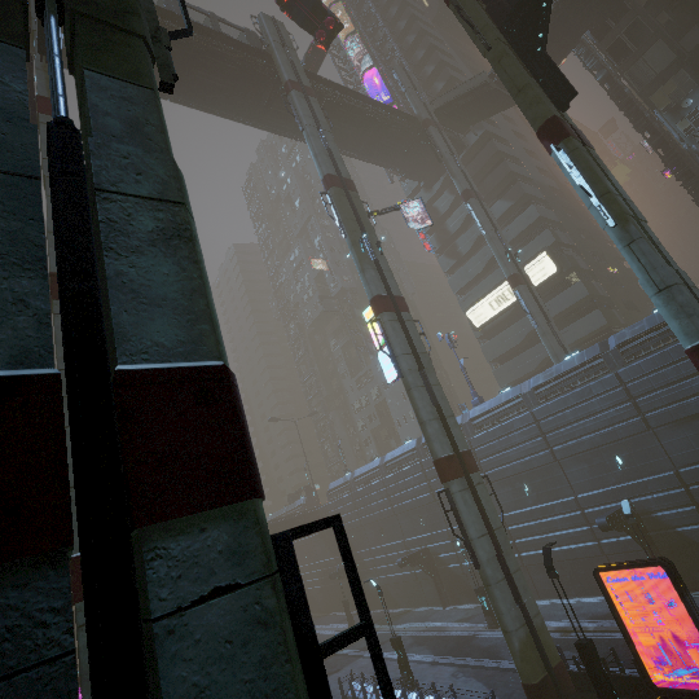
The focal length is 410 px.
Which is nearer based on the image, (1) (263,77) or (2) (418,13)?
(1) (263,77)

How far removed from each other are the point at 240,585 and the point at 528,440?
30270 mm

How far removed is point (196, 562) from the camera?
102 inches

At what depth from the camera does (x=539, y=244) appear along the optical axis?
1589 inches

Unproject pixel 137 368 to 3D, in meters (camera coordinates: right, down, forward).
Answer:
(-1.55, 0.14, 2.98)

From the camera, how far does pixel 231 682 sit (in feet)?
7.77

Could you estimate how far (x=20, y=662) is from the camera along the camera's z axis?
6.47 ft

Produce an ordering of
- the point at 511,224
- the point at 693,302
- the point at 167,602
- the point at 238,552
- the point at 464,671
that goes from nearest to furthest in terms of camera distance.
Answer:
1. the point at 167,602
2. the point at 238,552
3. the point at 693,302
4. the point at 464,671
5. the point at 511,224

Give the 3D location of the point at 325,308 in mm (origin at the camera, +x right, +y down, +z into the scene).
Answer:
(-3785, -6169, 64241)

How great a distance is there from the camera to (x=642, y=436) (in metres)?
23.9

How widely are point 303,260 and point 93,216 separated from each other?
7324 centimetres

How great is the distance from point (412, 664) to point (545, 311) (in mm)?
26117

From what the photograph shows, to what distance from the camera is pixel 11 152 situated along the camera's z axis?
3.35 meters

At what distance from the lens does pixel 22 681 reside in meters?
1.94

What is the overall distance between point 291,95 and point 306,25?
4.24 m

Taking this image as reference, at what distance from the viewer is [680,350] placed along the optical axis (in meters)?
22.3

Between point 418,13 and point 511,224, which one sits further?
point 418,13

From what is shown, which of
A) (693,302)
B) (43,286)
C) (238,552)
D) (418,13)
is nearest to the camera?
(238,552)

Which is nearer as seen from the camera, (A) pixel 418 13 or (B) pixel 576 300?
(B) pixel 576 300

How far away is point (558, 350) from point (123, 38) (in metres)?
31.3

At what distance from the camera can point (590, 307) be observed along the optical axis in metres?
38.0

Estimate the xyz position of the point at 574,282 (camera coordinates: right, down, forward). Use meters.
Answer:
(20.82, -6.10, 39.15)

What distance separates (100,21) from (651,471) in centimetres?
2939
